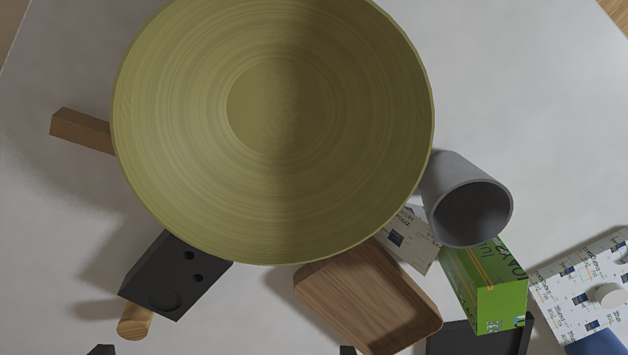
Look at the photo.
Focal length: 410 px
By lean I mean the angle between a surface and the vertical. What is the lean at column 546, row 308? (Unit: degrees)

~90 degrees

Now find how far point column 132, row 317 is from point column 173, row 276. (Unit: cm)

~8 cm

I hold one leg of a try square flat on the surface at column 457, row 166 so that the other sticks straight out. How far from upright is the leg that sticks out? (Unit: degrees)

~82 degrees

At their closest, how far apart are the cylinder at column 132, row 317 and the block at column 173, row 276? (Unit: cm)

~2 cm

